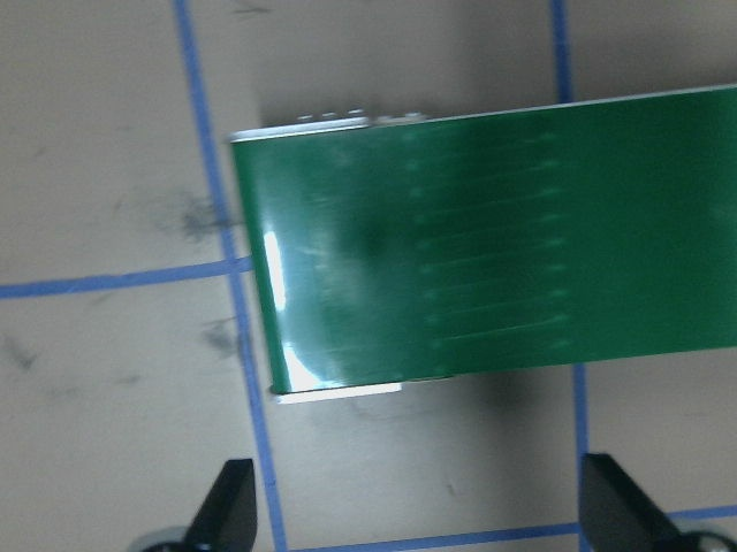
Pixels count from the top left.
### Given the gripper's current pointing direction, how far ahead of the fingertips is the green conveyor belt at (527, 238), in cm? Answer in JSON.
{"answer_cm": 15.4}

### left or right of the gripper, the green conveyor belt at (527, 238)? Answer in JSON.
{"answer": "right"}

